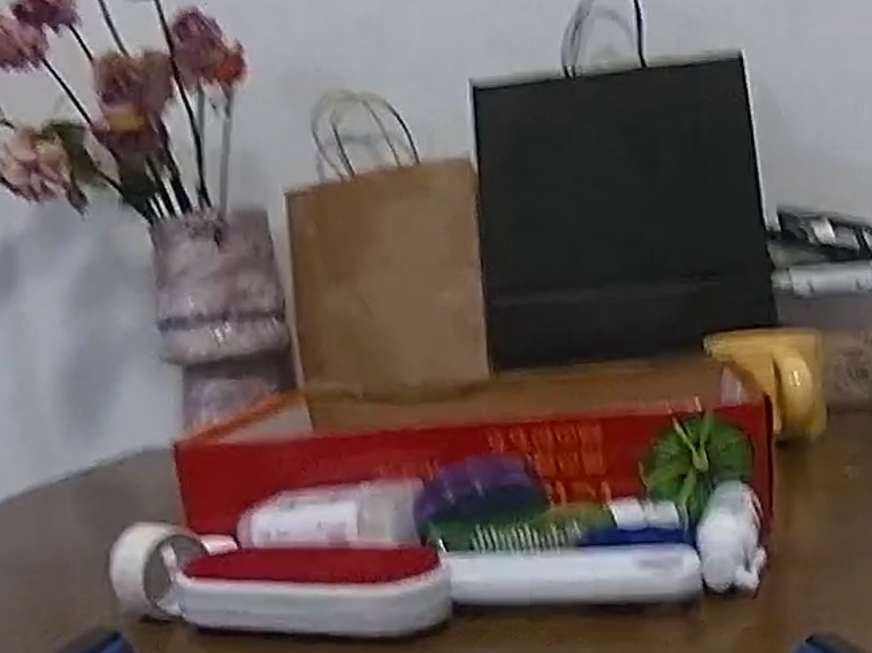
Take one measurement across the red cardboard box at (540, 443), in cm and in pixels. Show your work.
Actual size: about 32.6 cm
Opposite edges: (175, 451), (770, 439)
Apparent size = sqrt((770 - 175)^2 + (451 - 439)^2) = 595 px
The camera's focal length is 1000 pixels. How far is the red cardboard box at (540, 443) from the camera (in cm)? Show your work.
Depth = focal length * actual size / apparent size = 1000 * 32.6 / 595 = 54.8 cm
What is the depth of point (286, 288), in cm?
103.5
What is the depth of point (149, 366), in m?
1.11
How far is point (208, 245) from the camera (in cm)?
93.5
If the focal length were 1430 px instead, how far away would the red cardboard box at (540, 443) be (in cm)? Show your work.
Depth = focal length * actual size / apparent size = 1430 * 32.6 / 595 = 78.3 cm
